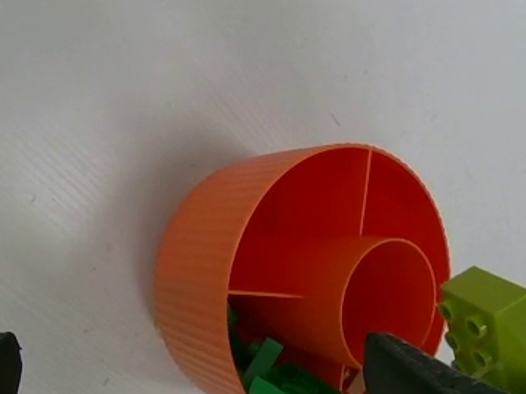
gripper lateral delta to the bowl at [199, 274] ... Right 0.1 cm
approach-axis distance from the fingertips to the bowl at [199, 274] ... 8.8 cm
